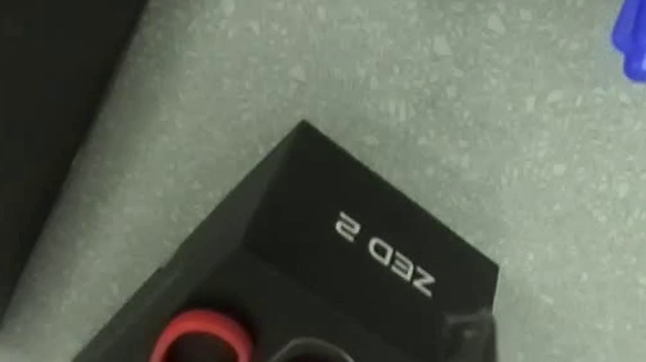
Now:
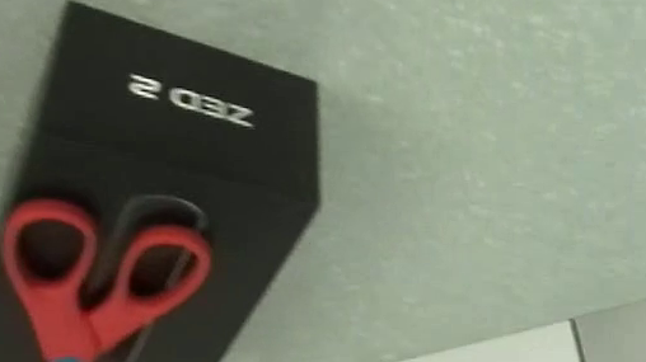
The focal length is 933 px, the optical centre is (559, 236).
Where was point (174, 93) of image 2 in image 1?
[372, 241]
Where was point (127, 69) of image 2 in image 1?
[338, 204]
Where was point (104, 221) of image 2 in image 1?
[260, 351]
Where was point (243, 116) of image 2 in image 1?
[426, 283]
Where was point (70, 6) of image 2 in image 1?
[303, 127]
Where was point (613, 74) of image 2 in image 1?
out of view
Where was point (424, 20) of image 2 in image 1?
[626, 240]
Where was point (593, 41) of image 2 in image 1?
out of view
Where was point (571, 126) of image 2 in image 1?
out of view
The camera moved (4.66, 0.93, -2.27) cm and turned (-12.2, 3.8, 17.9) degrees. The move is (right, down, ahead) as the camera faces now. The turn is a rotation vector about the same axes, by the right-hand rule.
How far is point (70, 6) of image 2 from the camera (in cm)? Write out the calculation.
Same point in image 1: (303, 127)
Lens distortion: small
Without the rotation = (303, 127) rotated by (12.2, -3.8, -17.9) degrees = (170, 17)
Disparity in x = 170 − 70 = 100 px
Pixels from centre = 170 − 559 = -389 px
Depth = (focal length × move right − pixels from centre × move ahead) / disparity = (933 × 4.66 − (-389) × (-2.27)) / 100 = (4347.78 − 883.03) / 100 = 3464.75 / 100 = 34.6 cm
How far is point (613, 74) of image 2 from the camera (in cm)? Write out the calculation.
Same point in image 1: out of view, so can't triangulate
Estimated depth ≈ 43.5 cm
